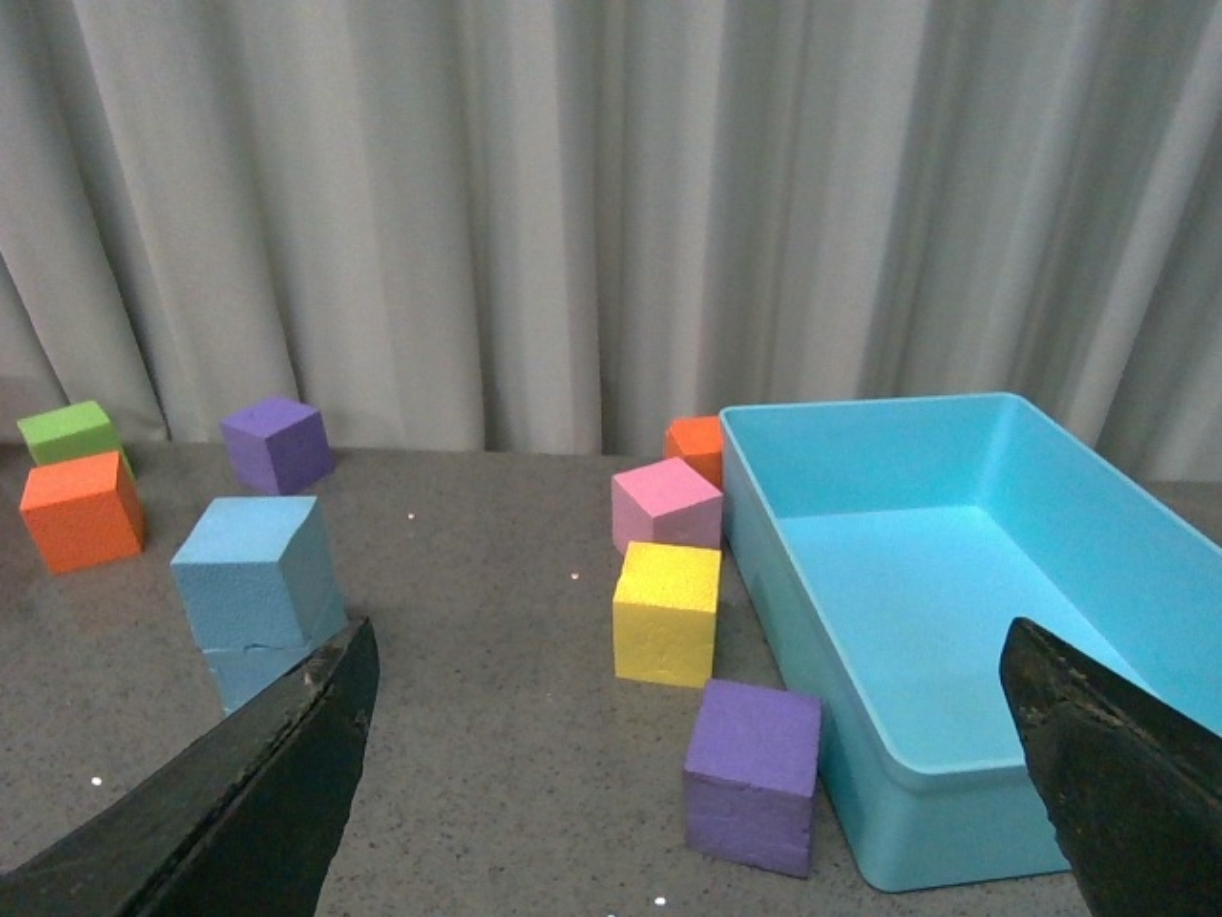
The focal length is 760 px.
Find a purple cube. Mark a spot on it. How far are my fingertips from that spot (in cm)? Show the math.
Where the fingertips would meet: pixel (671, 638), depth ≈ 10.0 cm
Purple cube: pixel (753, 772), depth ≈ 34.0 cm
Forward = object depth - fingertip depth = 34.0 - 10.0 = 24.0 cm
Right of the fingertips ≈ 5.6 cm
Down from the fingertips ≈ 11.5 cm
Distance = sqrt(forward^2 + right^2 + down^2) = sqrt(24.0^2 + 5.6^2 + 11.5^2) = 27.2 cm
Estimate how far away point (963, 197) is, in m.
0.629
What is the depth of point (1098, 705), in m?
0.081
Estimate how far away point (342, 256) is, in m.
0.639
